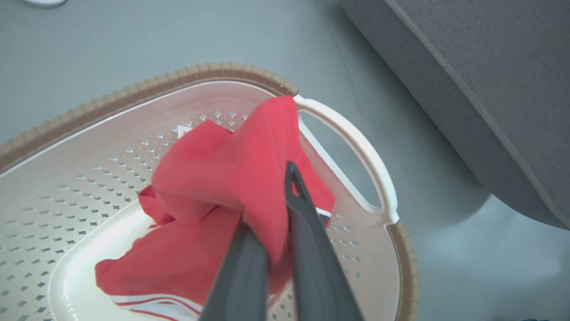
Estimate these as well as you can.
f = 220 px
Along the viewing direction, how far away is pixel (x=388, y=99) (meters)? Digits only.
0.41
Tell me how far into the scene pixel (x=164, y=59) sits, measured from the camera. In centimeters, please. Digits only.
32
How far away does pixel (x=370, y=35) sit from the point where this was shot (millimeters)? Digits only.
340
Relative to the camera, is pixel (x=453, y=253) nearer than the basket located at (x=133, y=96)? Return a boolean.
False
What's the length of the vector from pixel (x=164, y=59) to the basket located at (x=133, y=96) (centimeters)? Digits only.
22
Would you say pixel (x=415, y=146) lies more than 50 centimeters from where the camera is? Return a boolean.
False
